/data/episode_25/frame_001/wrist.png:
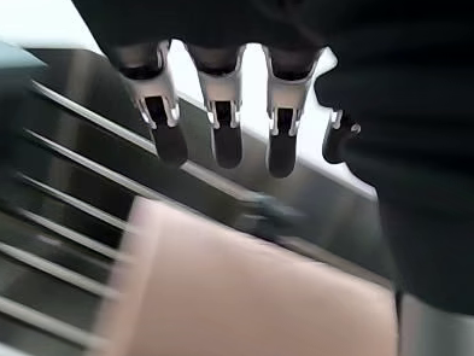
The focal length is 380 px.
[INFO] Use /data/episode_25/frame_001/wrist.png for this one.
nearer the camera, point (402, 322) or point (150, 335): point (402, 322)
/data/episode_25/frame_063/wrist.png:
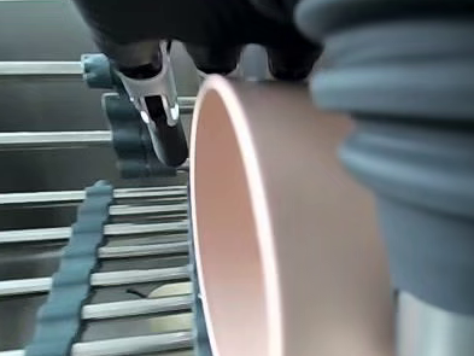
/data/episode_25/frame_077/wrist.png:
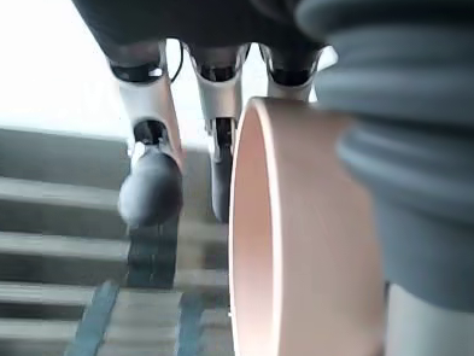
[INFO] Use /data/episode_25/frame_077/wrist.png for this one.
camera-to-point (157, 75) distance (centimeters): 14.6
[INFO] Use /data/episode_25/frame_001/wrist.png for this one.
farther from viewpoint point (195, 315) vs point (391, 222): point (195, 315)
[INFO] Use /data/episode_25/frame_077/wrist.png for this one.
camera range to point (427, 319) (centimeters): 5.7
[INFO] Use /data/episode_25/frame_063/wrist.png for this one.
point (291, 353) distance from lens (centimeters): 6.6
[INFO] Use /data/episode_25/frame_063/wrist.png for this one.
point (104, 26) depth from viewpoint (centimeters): 9.8
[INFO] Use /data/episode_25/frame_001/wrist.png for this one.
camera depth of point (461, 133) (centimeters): 4.7
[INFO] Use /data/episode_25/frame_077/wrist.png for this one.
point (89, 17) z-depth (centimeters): 9.7
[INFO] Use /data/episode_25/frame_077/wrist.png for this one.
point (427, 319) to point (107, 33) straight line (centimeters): 9.6
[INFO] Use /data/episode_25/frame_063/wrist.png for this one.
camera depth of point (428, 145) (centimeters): 4.8
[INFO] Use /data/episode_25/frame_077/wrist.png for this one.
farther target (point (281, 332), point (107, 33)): point (107, 33)
